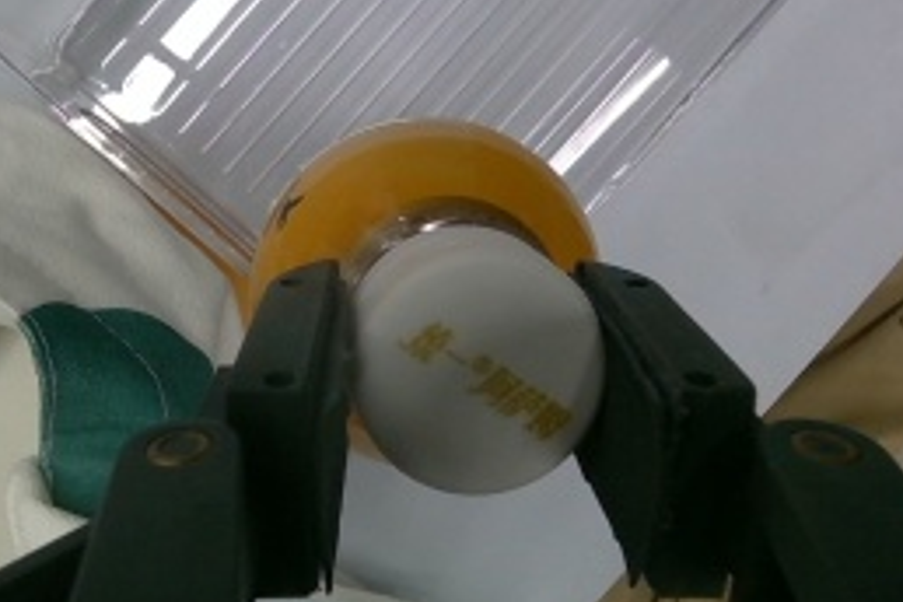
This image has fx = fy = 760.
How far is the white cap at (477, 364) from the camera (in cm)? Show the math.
Real size ≈ 3.2 cm
Edges: (477, 229), (477, 491)
Size in the image = 491 - 229 = 262 px
Distance = focal length · real size / size in the image = 760 · 3.2 / 262 = 9.3 cm
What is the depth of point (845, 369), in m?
0.394
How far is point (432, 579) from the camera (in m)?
0.299
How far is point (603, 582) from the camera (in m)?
0.309
